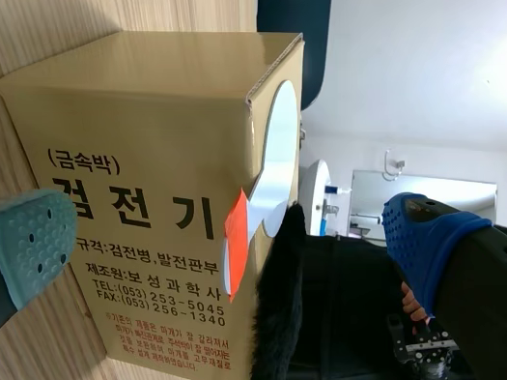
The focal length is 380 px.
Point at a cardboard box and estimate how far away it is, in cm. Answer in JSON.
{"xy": [140, 124], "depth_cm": 13.2}
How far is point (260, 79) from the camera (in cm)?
13.5
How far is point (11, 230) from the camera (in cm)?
7.8
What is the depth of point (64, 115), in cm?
14.0
